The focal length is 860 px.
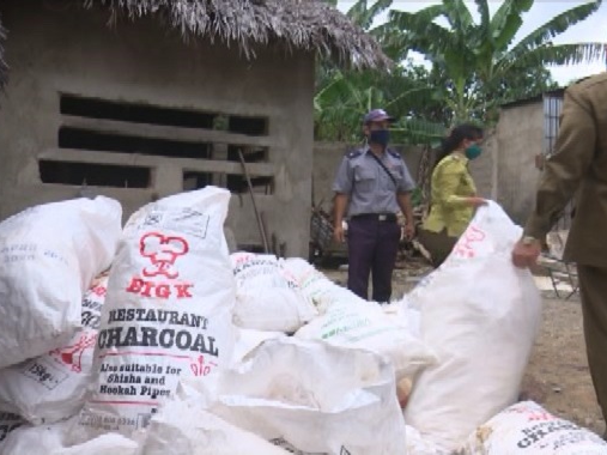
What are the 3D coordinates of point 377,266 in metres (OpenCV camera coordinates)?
(0.46, 0.24, 5.32)

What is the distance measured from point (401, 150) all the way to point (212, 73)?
8.67m

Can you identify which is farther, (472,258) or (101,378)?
(472,258)

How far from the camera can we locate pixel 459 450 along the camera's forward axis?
283cm

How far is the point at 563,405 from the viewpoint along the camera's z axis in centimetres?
395

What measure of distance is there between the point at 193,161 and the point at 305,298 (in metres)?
3.15

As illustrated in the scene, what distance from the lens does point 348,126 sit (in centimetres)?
1764

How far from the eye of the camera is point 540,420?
2.68 metres

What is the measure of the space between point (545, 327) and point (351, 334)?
3556mm

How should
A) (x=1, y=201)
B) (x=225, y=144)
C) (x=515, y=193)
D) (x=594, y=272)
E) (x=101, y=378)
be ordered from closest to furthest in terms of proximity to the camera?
1. (x=101, y=378)
2. (x=594, y=272)
3. (x=1, y=201)
4. (x=225, y=144)
5. (x=515, y=193)

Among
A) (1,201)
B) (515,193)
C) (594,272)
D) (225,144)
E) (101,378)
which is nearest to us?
(101,378)

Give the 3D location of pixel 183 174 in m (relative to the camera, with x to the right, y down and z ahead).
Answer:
(-0.90, -0.40, 6.49)

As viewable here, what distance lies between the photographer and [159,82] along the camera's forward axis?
6137mm

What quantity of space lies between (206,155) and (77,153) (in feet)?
4.20

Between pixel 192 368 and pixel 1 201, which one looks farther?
pixel 1 201

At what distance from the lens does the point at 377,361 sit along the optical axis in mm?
2316

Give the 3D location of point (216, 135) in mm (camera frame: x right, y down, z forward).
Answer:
(-659, -691, 6503)

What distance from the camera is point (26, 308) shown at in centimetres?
248

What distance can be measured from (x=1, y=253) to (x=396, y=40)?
13493mm

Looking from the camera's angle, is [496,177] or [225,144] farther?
[496,177]

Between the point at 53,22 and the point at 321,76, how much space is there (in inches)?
469

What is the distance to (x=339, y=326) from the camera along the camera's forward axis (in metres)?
3.12

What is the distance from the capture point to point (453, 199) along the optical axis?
214 inches
